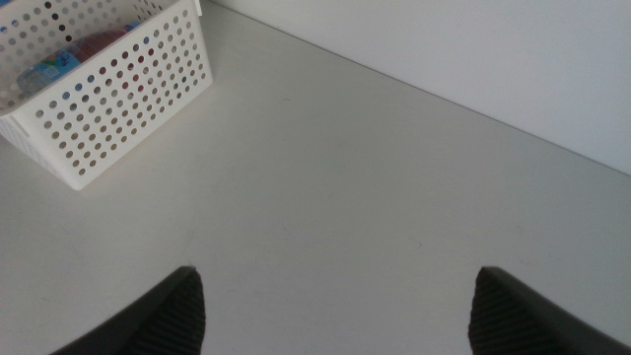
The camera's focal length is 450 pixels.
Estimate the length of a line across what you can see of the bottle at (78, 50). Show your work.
Physical size ≈ 14.6 cm
Edge pixels: (20, 88), (115, 28)
Apparent size = √((115 − 20)² + (88 − 28)²) = 112 px
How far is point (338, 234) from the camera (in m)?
0.485
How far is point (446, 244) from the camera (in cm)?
46.9
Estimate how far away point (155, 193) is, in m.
0.537
